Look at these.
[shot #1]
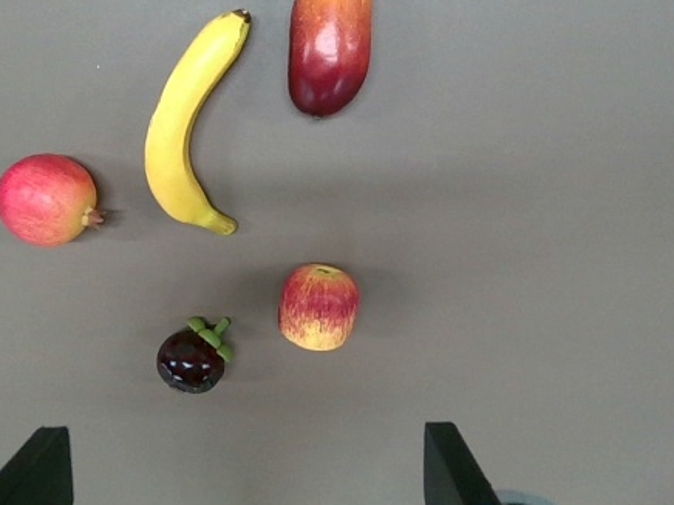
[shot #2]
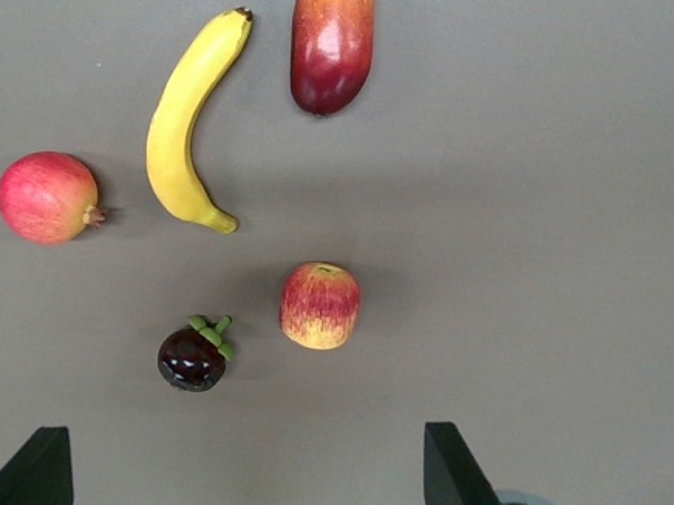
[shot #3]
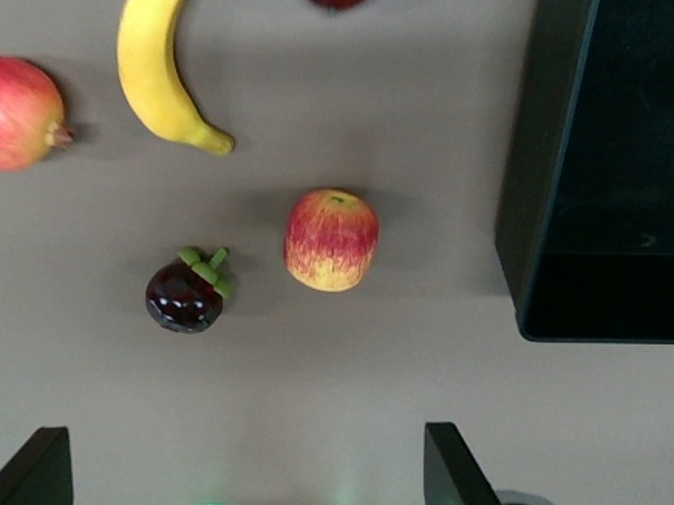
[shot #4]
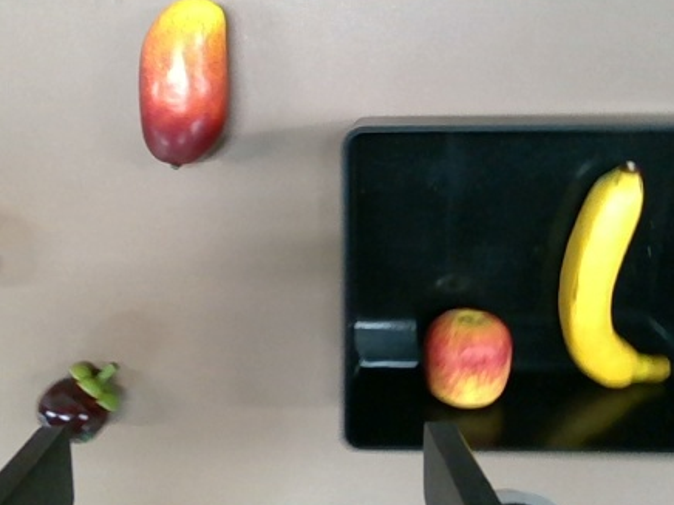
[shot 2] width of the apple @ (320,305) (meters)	0.068
